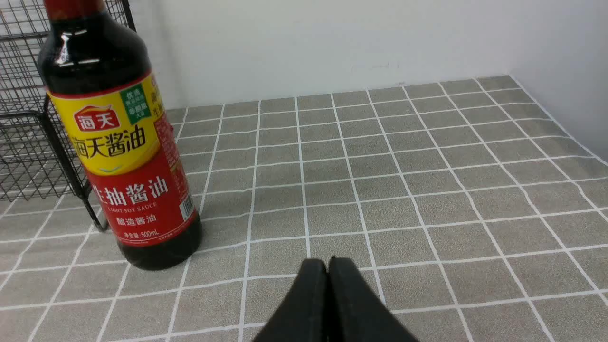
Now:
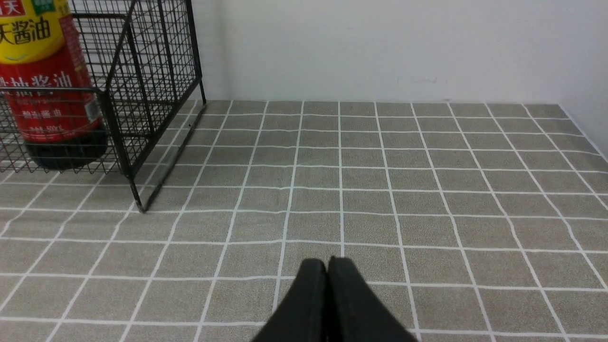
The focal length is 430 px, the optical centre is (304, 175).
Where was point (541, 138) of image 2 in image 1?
[495, 110]
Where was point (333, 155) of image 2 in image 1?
[293, 150]
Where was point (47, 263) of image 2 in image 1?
[6, 296]
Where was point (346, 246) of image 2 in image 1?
[312, 239]
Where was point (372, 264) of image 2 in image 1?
[338, 254]
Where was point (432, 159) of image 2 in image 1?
[391, 143]
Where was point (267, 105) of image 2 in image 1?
[223, 109]
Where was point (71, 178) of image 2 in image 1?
[26, 206]
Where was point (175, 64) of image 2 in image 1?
hidden
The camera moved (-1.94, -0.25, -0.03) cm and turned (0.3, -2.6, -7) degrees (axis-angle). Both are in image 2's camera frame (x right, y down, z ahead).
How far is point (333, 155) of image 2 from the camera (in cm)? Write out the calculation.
Match in image 1: (293, 150)
Lens distortion: small
Corrected for the turn = (293, 150) rotated by (-0.3, 2.6, 7) degrees = (315, 152)
Disparity in x = 315 − 333 = -18 px
Pixels from centre = 315 − 304 = 11 px
Depth = (focal length × move right − pixels from centre × move ahead) / disparity = (430 × (-1.94) − 11 × (-0.03)) / (-18) = (-834.2 − (-0.33)) / (-18) = -833.87 / (-18) = 46.3 cm
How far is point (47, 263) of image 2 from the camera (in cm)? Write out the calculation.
Match in image 1: (6, 296)
Lens distortion: small
Corrected for the turn = (6, 296) rotated by (-0.3, 2.6, 7) degrees = (22, 260)
Disparity in x = 22 − 47 = -25 px
Pixels from centre = 22 − 304 = -282 px
Depth = (focal length × move right − pixels from centre × move ahead) / disparity = (430 × (-1.94) − (-282) × (-0.03)) / (-25) = (-834.2 − 8.46) / (-25) = -842.66 / (-25) = 33.7 cm
